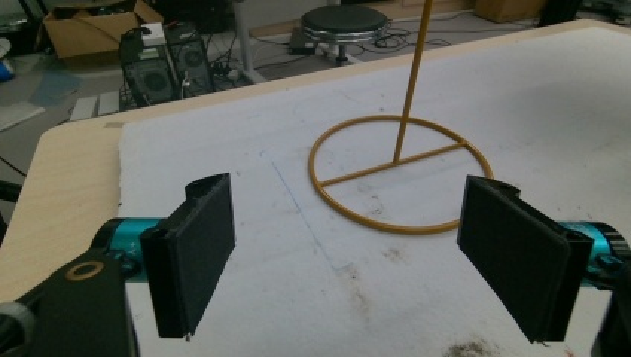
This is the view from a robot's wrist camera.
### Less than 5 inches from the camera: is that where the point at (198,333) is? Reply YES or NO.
NO

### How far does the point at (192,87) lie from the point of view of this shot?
60.9 inches

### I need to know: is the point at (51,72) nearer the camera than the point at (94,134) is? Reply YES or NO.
NO

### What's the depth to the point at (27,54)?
91.3 inches

